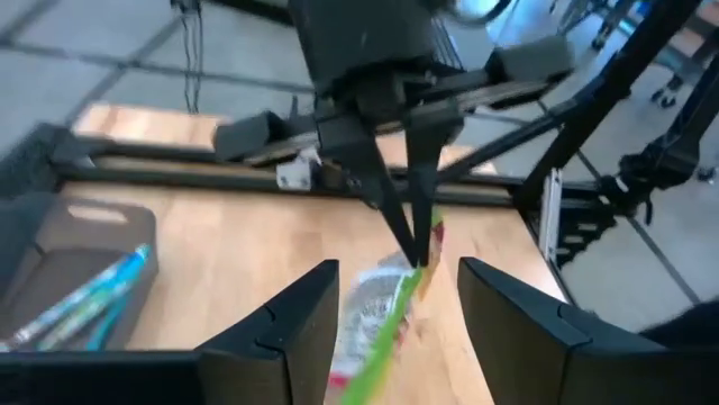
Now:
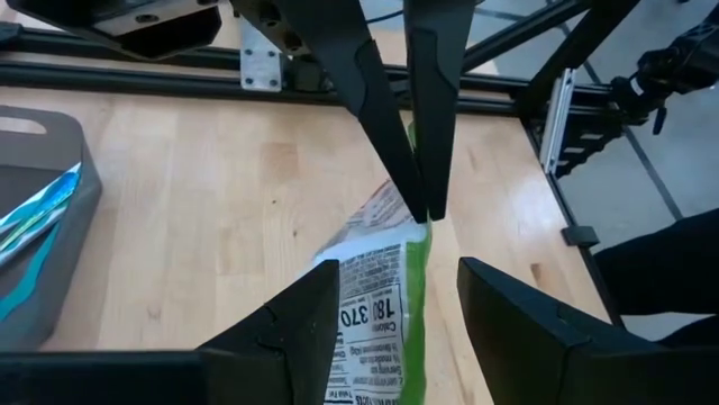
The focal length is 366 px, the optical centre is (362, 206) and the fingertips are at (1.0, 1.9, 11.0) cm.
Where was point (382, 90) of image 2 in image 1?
[390, 190]
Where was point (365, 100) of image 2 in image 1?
[386, 205]
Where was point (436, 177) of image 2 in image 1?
[423, 236]
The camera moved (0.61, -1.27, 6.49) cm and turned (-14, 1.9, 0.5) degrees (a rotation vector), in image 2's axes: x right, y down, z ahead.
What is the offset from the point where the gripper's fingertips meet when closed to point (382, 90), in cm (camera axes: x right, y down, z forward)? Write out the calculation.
In image 1: (390, 190)
Lens distortion: small
Corrected for the turn = (390, 190) rotated by (14, -1.9, -0.5) degrees = (378, 97)
Disparity in y = 97 - 90 = 7 px, too small to triangulate
Depth by eye: about 9.9 cm
Right of the camera = (x - centre x) * depth / focal length = (382 - 362) * 9.9 / 366 = 0.5 cm
Down from the camera = (y - centre y) * depth / focal length = (90 - 206) * 9.9 / 366 = -3.1 cm
Offset = (right, down, depth) - fingertips = (0.5, -3.1, 9.9) - (1.0, 1.9, 11.0) = (-0.5, -5.0, -1.1) cm
If I closed now, would that point be between the fingertips? no
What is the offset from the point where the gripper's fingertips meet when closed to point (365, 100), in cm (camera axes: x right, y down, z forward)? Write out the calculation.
In image 1: (386, 205)
Lens distortion: small
Corrected for the turn = (386, 205) rotated by (14, -1.9, -0.5) degrees = (374, 114)
Disparity in y = 114 - 100 = 14 px
Pixels from centre = 114 - 206 = -92 px
Depth = (focal length * move down - pixels from centre * move ahead) / disparity = (366 * (-1.27) - (-92) * 6.49) / 14 = (-464.82 - (-597.08)) / 14 = 132.26 / 14 = 9.4 cm
Right of the camera = (x - centre x) * depth / focal length = (365 - 362) * 9.4 / 366 = 0.1 cm
Down from the camera = (y - centre y) * depth / focal length = (100 - 206) * 9.4 / 366 = -2.7 cm
Offset = (right, down, depth) - fingertips = (0.1, -2.7, 9.4) - (1.0, 1.9, 11.0) = (-0.9, -4.6, -1.6) cm
If I closed now, would that point be between the fingertips? no
